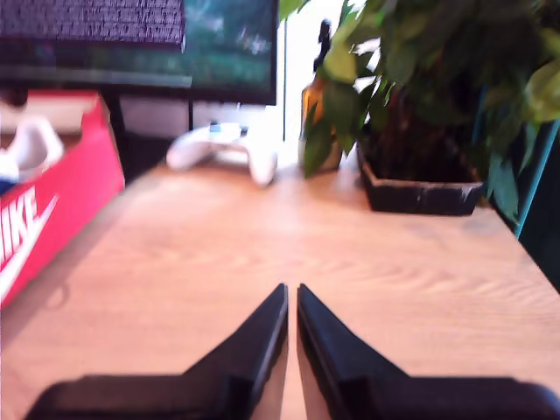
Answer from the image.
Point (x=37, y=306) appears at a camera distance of 32.0 cm.
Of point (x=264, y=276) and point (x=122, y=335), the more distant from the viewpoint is point (x=264, y=276).
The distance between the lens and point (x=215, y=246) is 39.7 cm.
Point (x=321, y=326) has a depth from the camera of 9.9 cm.
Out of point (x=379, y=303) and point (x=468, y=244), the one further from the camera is point (x=468, y=244).
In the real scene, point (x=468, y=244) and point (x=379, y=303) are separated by 13.9 cm, point to point.
